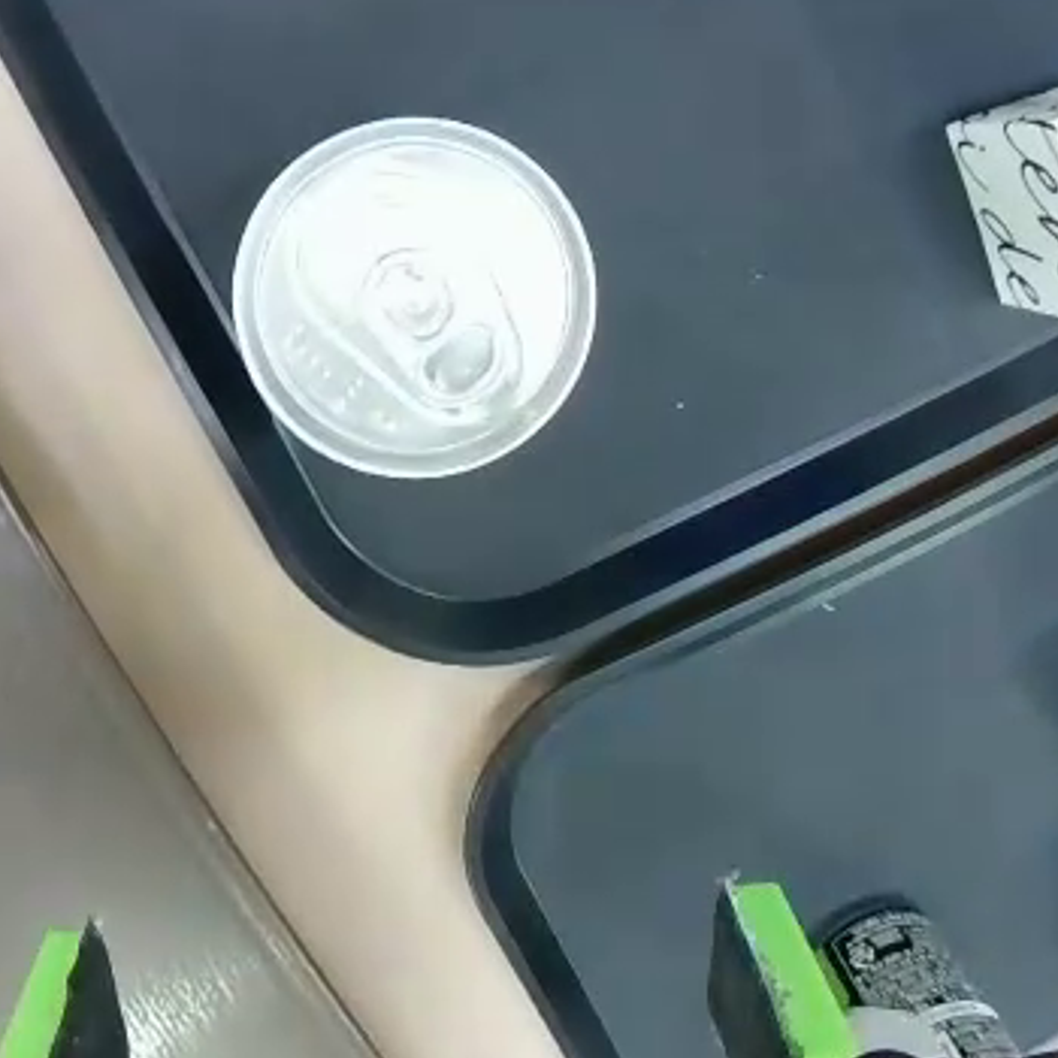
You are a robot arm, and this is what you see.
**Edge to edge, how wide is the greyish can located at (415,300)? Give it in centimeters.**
5.0 cm

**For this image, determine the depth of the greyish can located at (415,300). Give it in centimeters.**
14.8 cm

